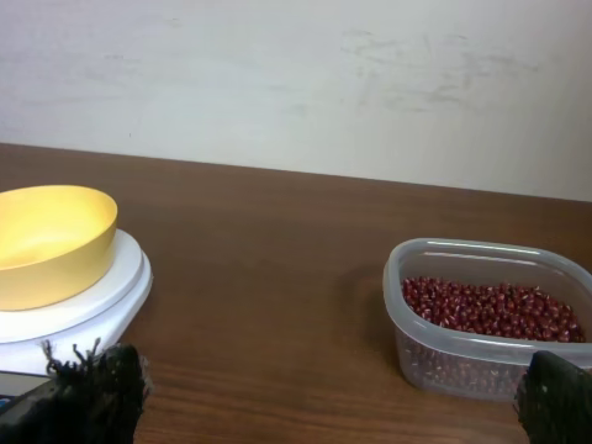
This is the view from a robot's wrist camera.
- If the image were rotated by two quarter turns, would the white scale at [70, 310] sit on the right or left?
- Right.
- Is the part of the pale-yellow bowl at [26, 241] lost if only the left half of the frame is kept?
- No.
